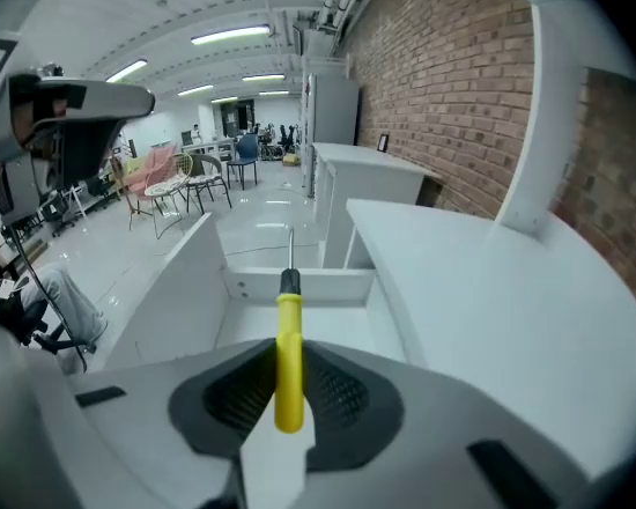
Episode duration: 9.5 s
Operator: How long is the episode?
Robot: 9.5 seconds
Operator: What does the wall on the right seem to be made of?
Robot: The wall seems to be made of brick.
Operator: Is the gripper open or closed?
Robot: Closed on an object
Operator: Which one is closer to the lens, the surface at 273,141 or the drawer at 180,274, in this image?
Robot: drawer at 180,274
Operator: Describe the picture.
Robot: A gripper holds a yellow-handled screwdriver over an open white drawer in a bright room with chairs, white furniture and a brick wall.
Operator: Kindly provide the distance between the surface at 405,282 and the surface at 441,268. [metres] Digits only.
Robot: 0.06
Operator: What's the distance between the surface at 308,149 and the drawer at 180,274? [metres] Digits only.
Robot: 2.33
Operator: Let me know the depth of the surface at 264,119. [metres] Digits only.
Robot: 3.92
